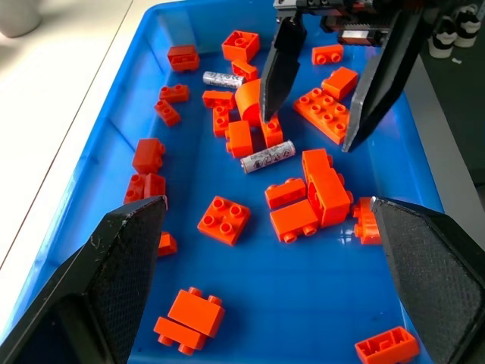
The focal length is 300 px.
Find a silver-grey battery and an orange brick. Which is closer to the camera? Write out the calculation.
Silver-grey battery: at (283, 151), depth ≈ 24.5 cm
Orange brick: at (223, 223), depth ≈ 21.7 cm
Depths: 21.7 < 24.5
Answer: orange brick
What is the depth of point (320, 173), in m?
0.216
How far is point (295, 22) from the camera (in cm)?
20.1
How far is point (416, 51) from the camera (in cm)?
13.9
